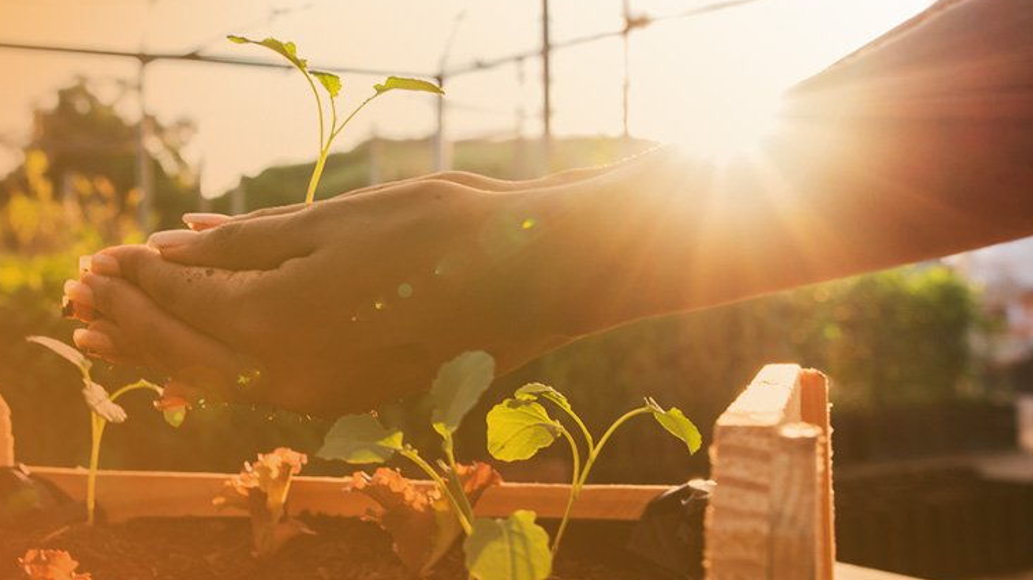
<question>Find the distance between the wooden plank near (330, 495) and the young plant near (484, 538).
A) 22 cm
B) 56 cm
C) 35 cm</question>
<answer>A) 22 cm</answer>
